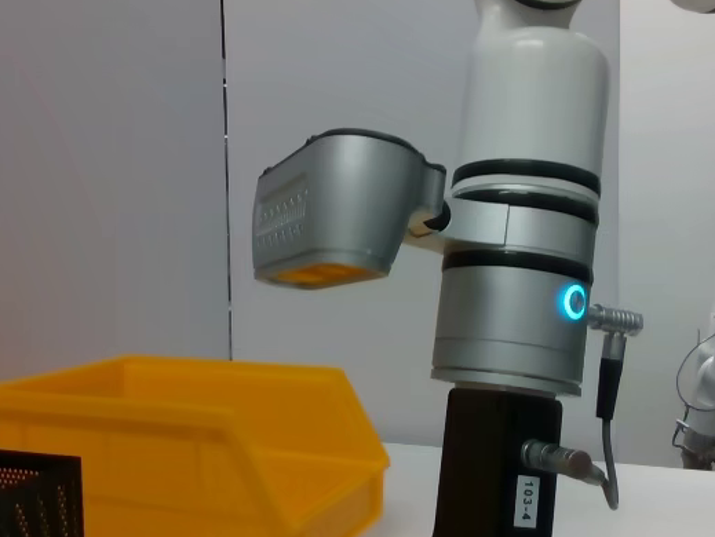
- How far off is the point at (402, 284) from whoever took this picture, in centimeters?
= 84.5
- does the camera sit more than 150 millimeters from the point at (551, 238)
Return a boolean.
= true
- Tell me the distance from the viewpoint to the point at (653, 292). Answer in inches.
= 96.2
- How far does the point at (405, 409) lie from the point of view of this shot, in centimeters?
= 84.6
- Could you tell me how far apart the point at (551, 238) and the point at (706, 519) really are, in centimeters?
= 34.6
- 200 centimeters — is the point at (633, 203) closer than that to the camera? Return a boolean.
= false
